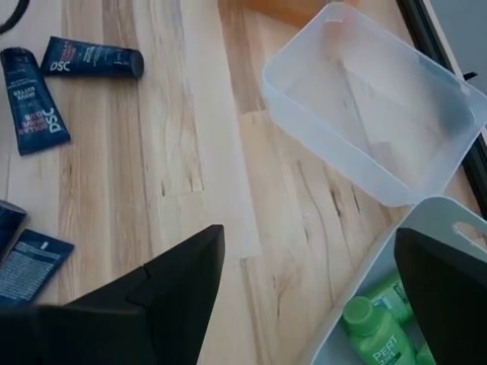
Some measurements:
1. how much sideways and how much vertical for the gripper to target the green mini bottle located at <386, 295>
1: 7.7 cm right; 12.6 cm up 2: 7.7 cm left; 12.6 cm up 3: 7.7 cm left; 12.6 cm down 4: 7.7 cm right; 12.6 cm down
4
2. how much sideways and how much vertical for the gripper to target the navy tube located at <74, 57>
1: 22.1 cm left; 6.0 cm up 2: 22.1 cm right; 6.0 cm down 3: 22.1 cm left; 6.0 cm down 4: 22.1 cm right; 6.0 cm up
1
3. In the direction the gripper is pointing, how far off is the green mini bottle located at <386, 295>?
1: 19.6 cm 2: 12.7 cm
2
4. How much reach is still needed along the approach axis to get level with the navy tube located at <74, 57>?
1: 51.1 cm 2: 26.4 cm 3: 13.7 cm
2
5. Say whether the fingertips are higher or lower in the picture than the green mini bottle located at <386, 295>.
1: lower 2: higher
2
